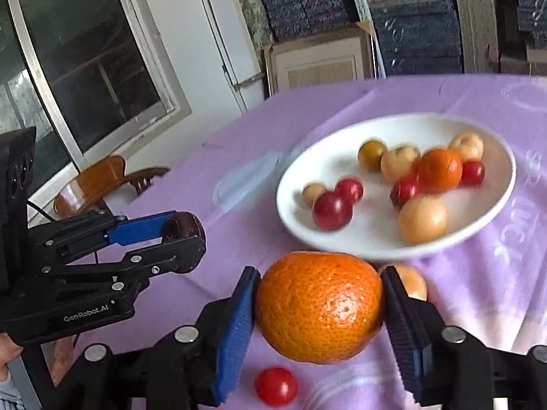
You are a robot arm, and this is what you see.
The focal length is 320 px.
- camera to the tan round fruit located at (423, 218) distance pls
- 9.9 inches
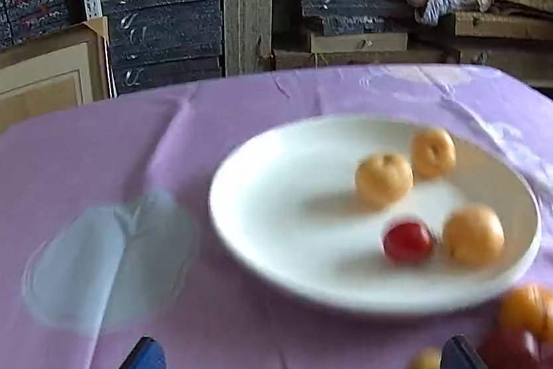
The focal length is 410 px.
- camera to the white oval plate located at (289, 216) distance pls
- 12.7 inches
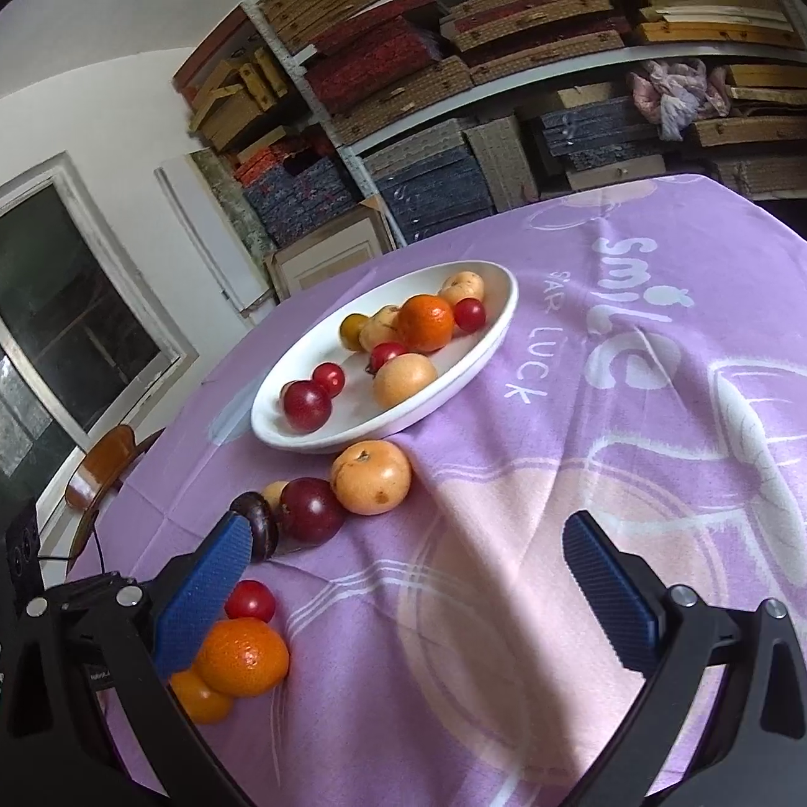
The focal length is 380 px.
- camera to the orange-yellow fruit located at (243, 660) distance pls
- 5.3 inches
